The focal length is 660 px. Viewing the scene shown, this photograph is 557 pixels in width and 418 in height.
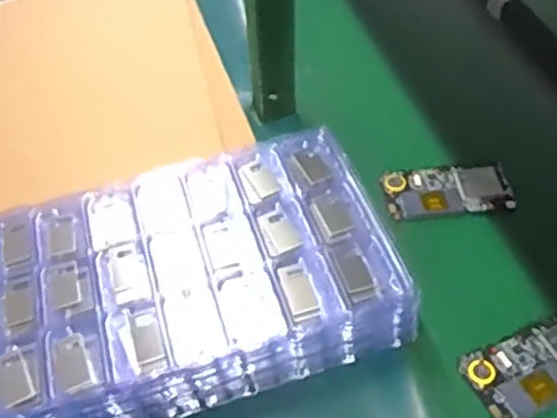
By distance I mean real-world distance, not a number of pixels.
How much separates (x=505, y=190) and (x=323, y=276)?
0.784 ft

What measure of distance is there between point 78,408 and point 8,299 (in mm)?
122

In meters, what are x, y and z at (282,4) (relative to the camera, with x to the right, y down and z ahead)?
(0.004, -0.192, 0.626)

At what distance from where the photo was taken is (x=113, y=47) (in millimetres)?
885

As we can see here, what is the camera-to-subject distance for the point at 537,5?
40.52 inches

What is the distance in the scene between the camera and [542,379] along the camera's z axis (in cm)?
52.5

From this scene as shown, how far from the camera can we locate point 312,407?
1.727ft

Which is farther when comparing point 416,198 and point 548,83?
point 548,83

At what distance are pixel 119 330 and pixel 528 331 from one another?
0.34 meters

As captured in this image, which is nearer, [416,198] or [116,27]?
[416,198]

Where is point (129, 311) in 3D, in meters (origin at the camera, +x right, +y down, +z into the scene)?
(-0.119, 0.081, 0.521)

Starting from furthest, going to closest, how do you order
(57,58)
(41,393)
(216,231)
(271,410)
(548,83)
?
1. (57,58)
2. (548,83)
3. (216,231)
4. (271,410)
5. (41,393)

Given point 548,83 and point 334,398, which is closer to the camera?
point 334,398

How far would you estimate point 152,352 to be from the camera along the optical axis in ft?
1.62

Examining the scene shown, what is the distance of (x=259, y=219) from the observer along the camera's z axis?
1.837 feet

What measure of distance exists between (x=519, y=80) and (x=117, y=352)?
54.6 centimetres

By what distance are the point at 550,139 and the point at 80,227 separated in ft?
1.55

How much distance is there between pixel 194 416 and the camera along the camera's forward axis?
0.53 meters

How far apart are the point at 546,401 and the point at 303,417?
0.614ft

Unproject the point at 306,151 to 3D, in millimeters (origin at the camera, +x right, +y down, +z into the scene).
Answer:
(26, -53, 616)

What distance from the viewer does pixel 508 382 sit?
1.728 ft

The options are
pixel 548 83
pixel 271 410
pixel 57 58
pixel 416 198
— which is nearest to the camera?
pixel 271 410

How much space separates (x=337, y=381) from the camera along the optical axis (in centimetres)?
53.6
